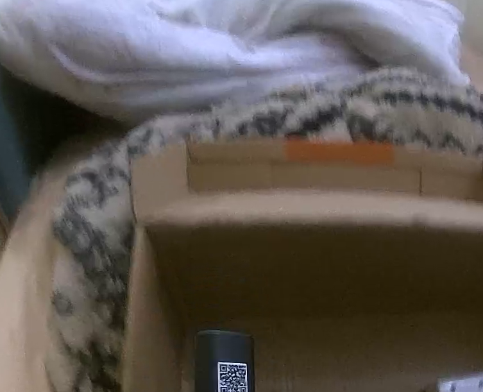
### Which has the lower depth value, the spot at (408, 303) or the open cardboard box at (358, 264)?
The open cardboard box at (358, 264).

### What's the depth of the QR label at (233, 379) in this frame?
10.4 centimetres.

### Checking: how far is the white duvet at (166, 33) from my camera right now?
47.6 centimetres.

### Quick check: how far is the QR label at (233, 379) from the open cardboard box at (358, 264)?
11.5 centimetres.

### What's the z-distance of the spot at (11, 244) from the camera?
40.7 centimetres.

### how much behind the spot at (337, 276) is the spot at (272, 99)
23.6 centimetres.

